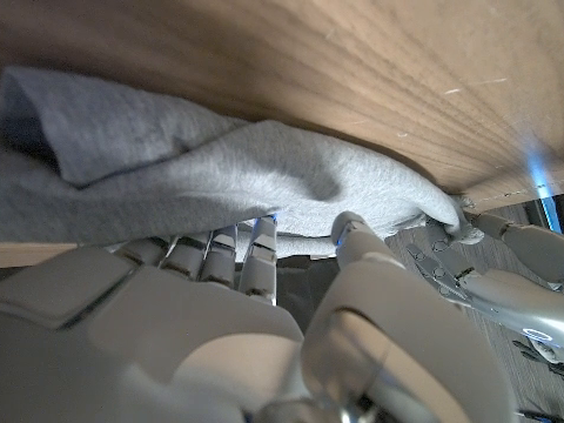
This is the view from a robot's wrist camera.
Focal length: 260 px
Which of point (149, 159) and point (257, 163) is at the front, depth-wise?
point (149, 159)
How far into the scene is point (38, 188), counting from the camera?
roughly 6.9 cm
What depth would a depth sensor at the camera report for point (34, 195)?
roughly 6.9 cm
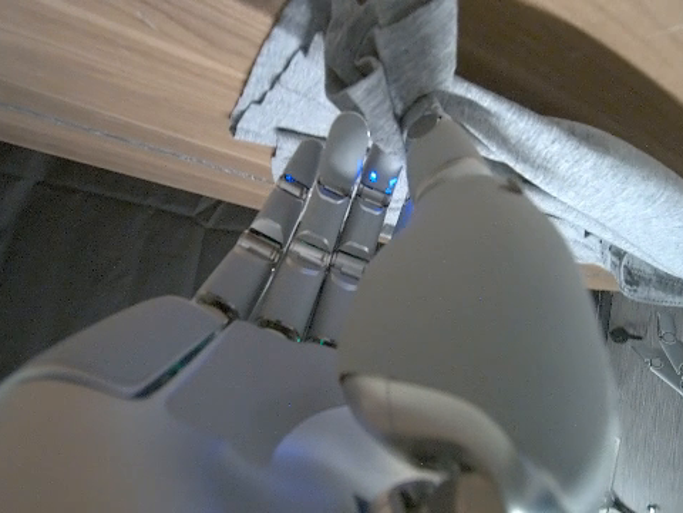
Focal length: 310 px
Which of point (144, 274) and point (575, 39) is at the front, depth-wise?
point (575, 39)
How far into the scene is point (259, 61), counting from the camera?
roughly 20.5 cm
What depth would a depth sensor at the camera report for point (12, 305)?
roughly 62.2 cm
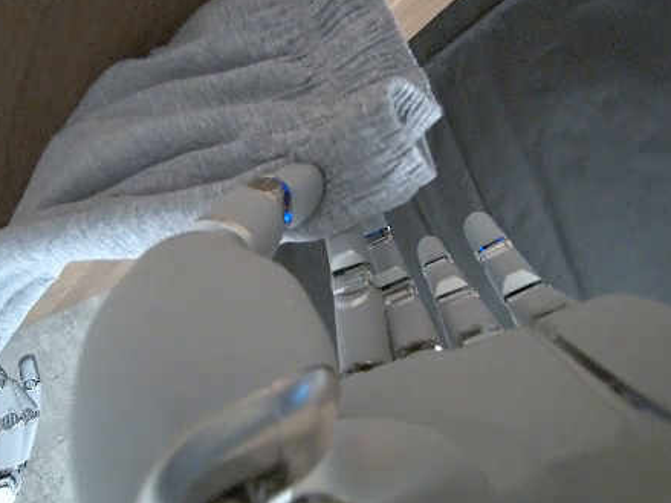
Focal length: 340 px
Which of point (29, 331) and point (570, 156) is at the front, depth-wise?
point (570, 156)
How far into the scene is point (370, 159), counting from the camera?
roughly 13.4 cm
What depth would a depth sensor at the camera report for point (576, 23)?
roughly 52.6 cm
